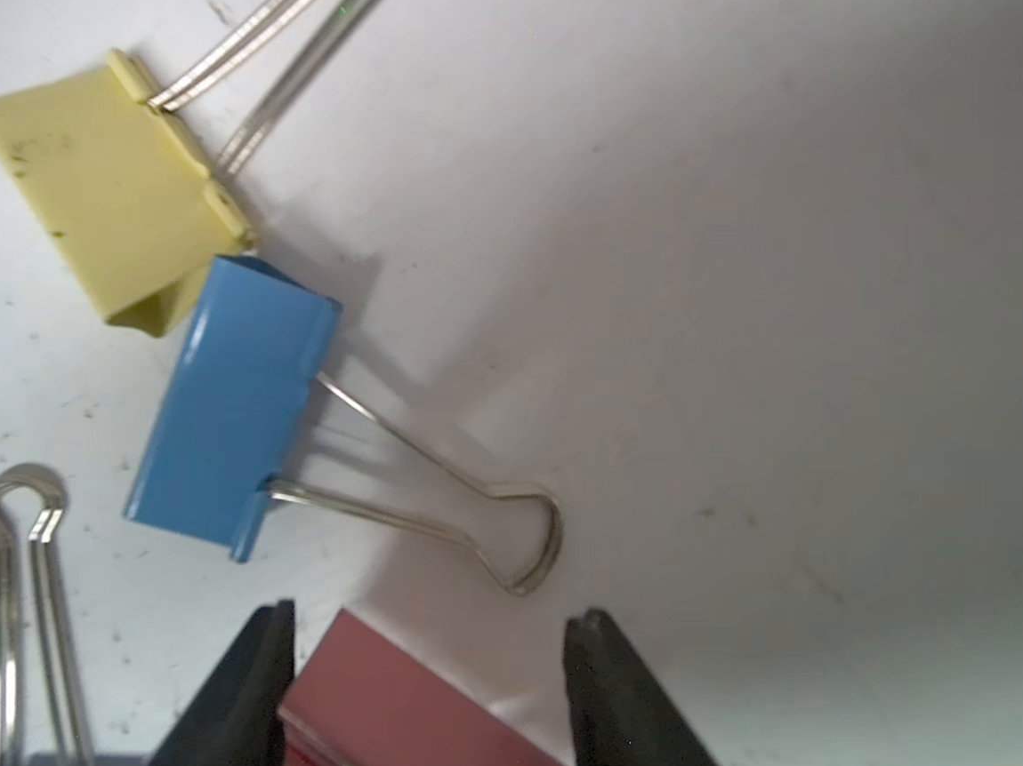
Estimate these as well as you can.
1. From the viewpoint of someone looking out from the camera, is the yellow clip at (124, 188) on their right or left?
Left.
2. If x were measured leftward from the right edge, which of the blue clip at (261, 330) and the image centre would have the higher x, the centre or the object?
The object.
